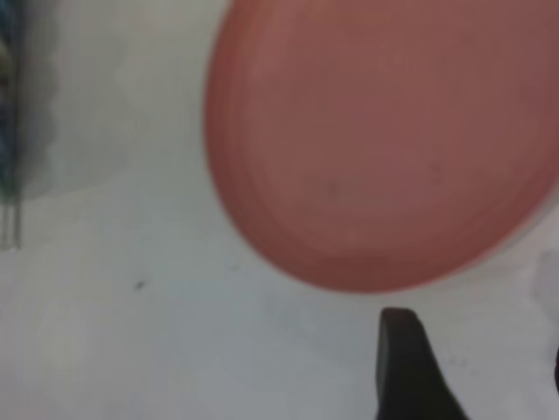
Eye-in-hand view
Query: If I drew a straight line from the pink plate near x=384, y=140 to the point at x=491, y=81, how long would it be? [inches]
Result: 2.1 inches.
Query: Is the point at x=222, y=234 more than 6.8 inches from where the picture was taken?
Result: Yes.
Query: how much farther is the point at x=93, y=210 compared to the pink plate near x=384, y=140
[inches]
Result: 5.2 inches.
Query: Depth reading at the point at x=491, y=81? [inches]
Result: 9.3 inches.
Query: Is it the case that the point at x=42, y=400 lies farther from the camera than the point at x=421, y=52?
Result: Yes.
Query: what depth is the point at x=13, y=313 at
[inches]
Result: 17.8 inches.
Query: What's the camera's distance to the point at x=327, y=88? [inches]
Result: 11.2 inches.
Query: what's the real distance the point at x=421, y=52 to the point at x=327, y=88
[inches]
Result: 2.0 inches.
